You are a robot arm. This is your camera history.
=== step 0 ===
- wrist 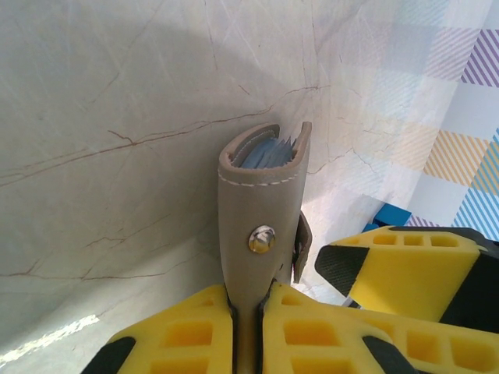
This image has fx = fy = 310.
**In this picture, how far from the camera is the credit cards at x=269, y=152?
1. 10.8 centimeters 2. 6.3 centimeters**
1

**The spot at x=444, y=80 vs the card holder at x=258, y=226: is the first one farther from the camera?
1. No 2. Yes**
2

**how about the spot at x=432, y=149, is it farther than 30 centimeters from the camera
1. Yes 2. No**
1

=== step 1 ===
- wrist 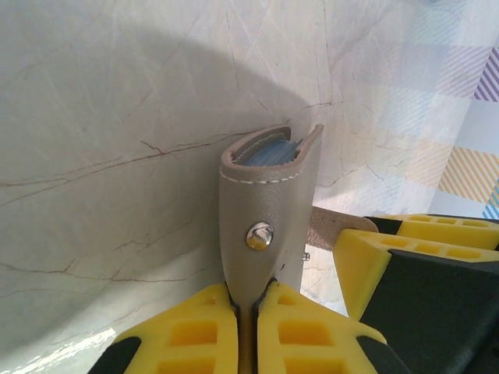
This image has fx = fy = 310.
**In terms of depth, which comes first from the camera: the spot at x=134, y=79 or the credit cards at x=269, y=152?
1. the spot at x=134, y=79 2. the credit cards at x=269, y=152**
1

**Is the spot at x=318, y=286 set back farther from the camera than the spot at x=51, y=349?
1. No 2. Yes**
2

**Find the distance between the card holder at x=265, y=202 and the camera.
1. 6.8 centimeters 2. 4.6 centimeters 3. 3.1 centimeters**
1

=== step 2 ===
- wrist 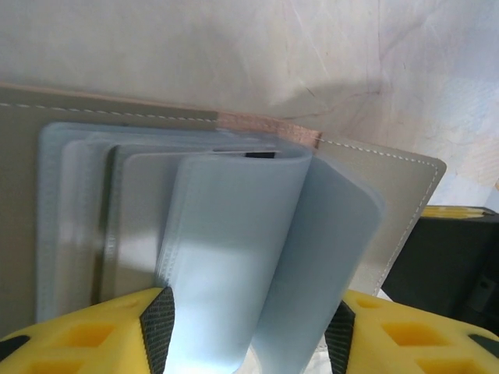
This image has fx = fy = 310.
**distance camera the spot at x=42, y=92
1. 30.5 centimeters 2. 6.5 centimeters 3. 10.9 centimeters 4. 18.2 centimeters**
2

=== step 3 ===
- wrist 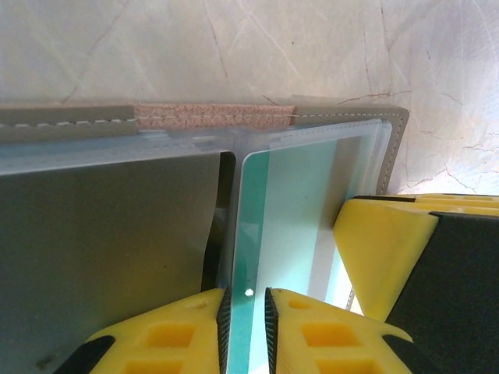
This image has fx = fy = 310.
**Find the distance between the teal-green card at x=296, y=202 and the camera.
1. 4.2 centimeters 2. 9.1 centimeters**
2

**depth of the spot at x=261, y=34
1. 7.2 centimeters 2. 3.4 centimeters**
1

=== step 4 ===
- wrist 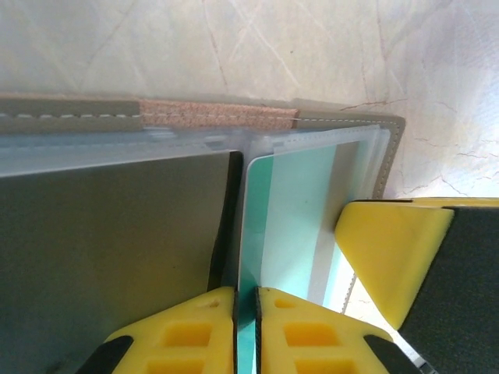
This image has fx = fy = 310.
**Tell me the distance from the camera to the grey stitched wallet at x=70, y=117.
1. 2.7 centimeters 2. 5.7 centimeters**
2

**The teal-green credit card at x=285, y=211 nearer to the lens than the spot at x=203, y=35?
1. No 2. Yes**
1

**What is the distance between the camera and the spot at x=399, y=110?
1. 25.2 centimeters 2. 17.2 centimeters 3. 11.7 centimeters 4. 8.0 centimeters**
3

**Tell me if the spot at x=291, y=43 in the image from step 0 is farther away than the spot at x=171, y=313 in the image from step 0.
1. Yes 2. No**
1

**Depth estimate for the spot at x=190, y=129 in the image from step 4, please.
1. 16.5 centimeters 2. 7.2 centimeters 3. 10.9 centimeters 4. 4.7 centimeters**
2

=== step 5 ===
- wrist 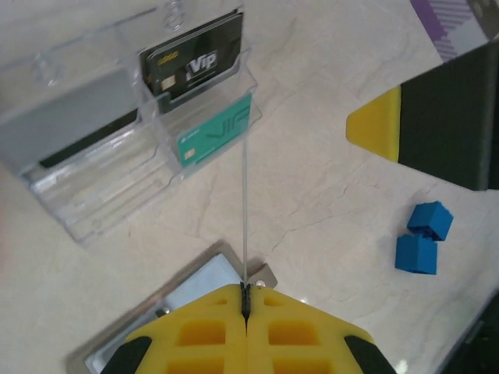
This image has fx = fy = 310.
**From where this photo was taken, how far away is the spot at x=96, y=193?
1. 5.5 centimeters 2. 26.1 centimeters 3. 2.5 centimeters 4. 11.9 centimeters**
2

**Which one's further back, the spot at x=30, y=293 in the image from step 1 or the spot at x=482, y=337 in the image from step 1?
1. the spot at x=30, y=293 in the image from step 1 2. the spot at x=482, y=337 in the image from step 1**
2

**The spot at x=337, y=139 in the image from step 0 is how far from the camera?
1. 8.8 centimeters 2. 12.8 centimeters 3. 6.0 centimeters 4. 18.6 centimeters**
4

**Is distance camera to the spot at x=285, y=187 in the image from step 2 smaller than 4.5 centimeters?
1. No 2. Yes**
1

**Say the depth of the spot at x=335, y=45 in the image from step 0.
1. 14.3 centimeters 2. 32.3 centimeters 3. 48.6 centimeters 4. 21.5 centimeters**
1

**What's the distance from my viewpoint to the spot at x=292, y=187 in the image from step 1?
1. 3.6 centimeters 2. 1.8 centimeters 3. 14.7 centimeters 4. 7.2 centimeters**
4

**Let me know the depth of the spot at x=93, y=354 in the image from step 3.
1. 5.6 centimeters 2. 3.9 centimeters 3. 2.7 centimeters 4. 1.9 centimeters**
1

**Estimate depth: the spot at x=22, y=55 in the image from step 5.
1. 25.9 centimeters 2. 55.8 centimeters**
1

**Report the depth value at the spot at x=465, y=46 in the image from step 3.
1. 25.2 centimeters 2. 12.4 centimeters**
2

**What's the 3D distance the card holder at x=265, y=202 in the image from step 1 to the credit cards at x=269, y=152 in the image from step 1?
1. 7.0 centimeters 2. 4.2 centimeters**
2

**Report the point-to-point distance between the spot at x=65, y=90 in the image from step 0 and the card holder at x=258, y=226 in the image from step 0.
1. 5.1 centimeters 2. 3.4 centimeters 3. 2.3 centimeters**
1

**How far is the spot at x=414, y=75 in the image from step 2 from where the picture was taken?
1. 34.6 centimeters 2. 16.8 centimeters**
2

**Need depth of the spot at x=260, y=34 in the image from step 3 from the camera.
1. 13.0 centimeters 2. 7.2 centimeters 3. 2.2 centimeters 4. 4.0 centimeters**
2

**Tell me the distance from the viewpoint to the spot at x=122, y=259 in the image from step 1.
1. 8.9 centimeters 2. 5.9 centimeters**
1

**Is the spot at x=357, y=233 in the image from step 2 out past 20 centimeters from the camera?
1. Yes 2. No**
2

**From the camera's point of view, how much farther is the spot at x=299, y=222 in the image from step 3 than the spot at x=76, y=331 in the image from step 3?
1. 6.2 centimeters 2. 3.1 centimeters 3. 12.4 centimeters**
2

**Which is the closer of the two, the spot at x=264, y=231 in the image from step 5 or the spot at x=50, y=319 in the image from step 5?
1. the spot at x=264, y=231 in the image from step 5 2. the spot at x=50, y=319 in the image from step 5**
2

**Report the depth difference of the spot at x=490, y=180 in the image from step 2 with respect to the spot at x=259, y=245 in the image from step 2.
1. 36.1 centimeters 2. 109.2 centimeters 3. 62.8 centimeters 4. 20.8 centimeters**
1

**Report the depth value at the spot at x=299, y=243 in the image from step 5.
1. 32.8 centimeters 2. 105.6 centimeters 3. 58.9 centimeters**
1

